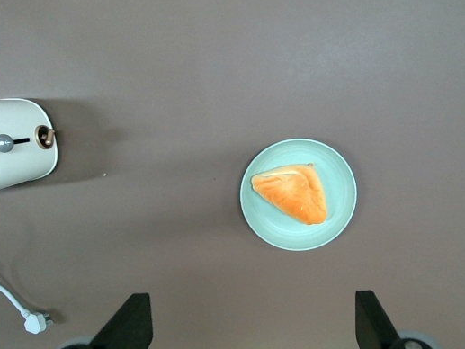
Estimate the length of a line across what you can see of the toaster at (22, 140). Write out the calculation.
Actual size ~ 13.7 cm
Opposite edges: (22, 99), (22, 183)
Apparent size = 183 - 99 = 84 px
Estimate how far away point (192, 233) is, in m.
0.63
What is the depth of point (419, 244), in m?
0.64
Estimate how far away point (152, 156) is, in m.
0.60
